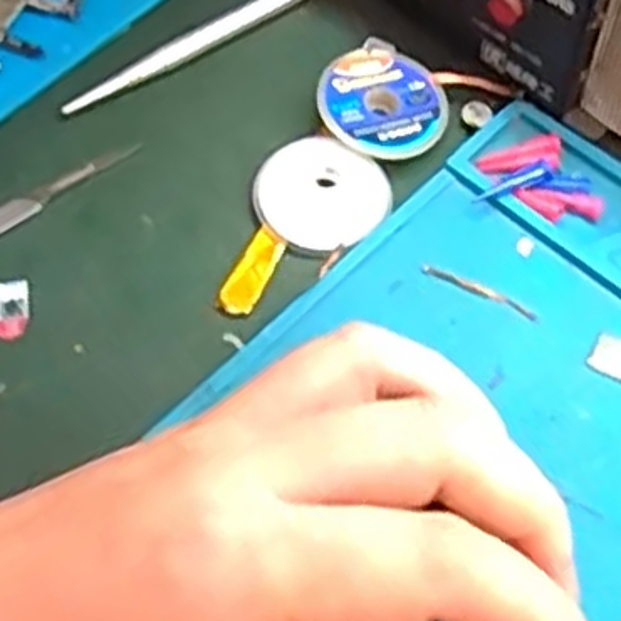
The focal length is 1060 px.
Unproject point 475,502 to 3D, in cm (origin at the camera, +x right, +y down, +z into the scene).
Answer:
(3.5, 4.0, 22.4)

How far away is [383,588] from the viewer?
0.658 ft

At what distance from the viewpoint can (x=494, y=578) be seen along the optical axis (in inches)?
8.04

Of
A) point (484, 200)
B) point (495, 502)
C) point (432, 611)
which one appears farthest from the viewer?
point (484, 200)

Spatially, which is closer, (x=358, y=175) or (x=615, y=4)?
(x=615, y=4)

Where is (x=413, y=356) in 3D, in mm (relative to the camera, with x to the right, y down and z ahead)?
(23, 10, 238)

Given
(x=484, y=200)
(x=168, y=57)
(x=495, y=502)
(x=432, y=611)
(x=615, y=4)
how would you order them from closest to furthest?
(x=432, y=611)
(x=495, y=502)
(x=615, y=4)
(x=484, y=200)
(x=168, y=57)

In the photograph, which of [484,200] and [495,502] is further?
[484,200]

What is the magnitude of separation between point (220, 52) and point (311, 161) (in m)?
0.067

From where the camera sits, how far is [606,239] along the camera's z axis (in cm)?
34.1

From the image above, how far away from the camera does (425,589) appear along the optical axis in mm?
202

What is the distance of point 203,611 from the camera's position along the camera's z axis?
197 millimetres

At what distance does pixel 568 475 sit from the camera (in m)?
0.307

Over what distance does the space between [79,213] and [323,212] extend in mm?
83

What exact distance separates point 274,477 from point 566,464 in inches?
4.91

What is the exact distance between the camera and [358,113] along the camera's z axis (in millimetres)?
359

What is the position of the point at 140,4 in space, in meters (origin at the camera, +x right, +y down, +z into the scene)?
(-0.066, -0.118, 0.402)

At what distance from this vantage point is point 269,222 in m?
0.349

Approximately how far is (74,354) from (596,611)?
0.559 feet

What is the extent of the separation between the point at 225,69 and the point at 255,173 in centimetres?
5.3

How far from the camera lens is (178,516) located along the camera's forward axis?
207mm

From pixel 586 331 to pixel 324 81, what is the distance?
0.403ft

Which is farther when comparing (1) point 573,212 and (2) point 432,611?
(1) point 573,212
